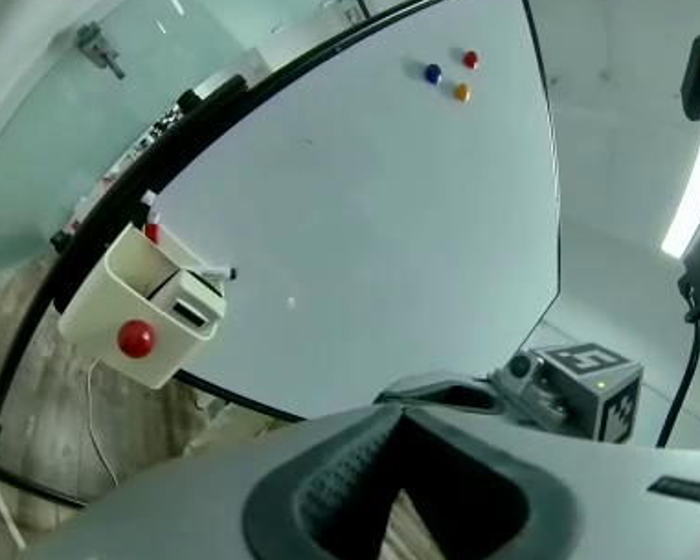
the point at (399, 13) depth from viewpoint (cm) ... 27.0
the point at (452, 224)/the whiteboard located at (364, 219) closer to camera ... whiteboard located at (364, 219)
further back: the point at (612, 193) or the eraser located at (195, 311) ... point at (612, 193)
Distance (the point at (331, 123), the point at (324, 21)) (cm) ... 352.4
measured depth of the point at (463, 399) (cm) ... 19.0
